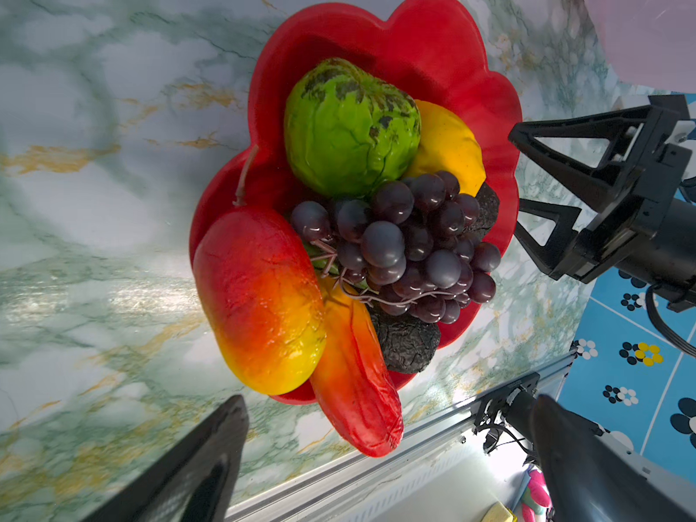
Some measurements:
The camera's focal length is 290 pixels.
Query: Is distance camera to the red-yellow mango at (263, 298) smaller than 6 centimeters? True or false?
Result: False
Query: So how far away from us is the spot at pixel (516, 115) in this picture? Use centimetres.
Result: 20.1 centimeters
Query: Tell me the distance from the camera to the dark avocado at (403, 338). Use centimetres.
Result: 17.0 centimeters
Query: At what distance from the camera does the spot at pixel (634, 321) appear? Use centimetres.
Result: 58.7 centimeters
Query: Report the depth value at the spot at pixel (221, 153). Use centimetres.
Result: 17.2 centimeters
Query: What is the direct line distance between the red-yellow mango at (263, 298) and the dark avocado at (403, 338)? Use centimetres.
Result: 8.8 centimeters
